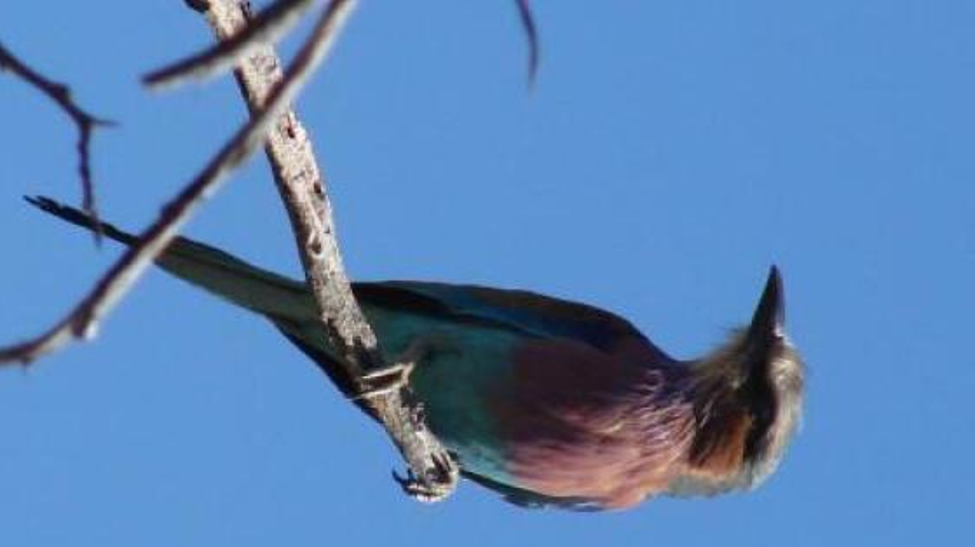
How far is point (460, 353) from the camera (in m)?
6.823
